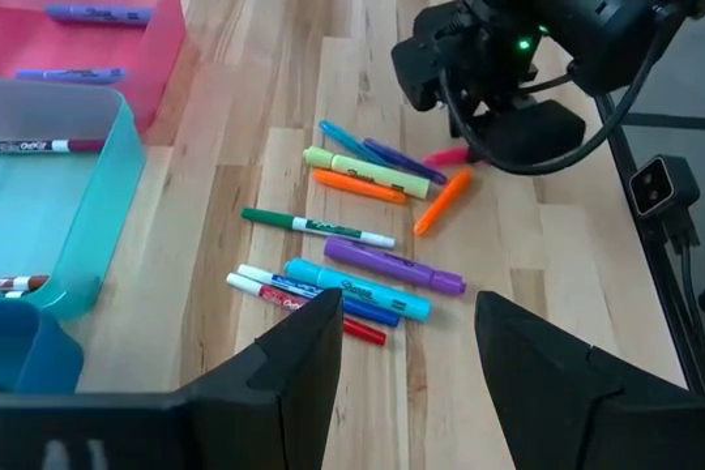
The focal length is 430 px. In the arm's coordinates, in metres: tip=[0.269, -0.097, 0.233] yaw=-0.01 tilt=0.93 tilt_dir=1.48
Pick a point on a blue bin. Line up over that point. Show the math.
Blue bin: at (17, 332)
Going straight down, the gripper lands at: (359, 441)
Error right in the picture ≈ -0.249 m
Error up in the picture ≈ 0.065 m
Picture right, in the arm's axes = (cos(yaw), sin(yaw)) = (cos(-0.01), sin(-0.01)) = (1.000, -0.010)
Picture up, in the arm's axes = (-sin(yaw), cos(yaw)) = (0.010, 1.000)
Move = error right × picture right + error up × picture up = -0.249 × (1.000, -0.010) + 0.065 × (0.010, 1.000) = (-0.248, 0.067) m
New position = tip + move = (0.269, -0.097) + (-0.248, 0.067) = (0.021, -0.030) m
Length of the move = √((-0.248)² + 0.067²) = 0.257 m
Already lined up (within 0.02 m)? 0.257 ≥ 0.02, so no
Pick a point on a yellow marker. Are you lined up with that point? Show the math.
Yellow marker: at (321, 158)
Going straight down, the gripper lands at: (359, 441)
Error right in the picture ≈ -0.044 m
Error up in the picture ≈ 0.237 m
Picture right, in the arm's axes = (cos(yaw), sin(yaw)) = (cos(-0.01), sin(-0.01)) = (1.000, -0.010)
Picture up, in the arm's axes = (-sin(yaw), cos(yaw)) = (0.010, 1.000)
Move = error right × picture right + error up × picture up = -0.044 × (1.000, -0.010) + 0.237 × (0.010, 1.000) = (-0.042, 0.237) m
New position = tip + move = (0.269, -0.097) + (-0.042, 0.237) = (0.227, 0.140) m
Length of the move = √((-0.042)² + 0.237²) = 0.241 m
Lined up (within 0.02 m)? 0.241 ≥ 0.02, so no
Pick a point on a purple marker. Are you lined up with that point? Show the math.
Purple marker: at (347, 252)
Going straight down, the gripper lands at: (359, 441)
Error right in the picture ≈ -0.015 m
Error up in the picture ≈ 0.139 m
Picture right, in the arm's axes = (cos(yaw), sin(yaw)) = (cos(-0.01), sin(-0.01)) = (1.000, -0.010)
Picture up, in the arm's axes = (-sin(yaw), cos(yaw)) = (0.010, 1.000)
Move = error right × picture right + error up × picture up = -0.015 × (1.000, -0.010) + 0.139 × (0.010, 1.000) = (-0.014, 0.139) m
New position = tip + move = (0.269, -0.097) + (-0.014, 0.139) = (0.255, 0.042) m
Length of the move = √((-0.014)² + 0.139²) = 0.140 m
Lined up (within 0.02 m)? 0.140 ≥ 0.02, so no
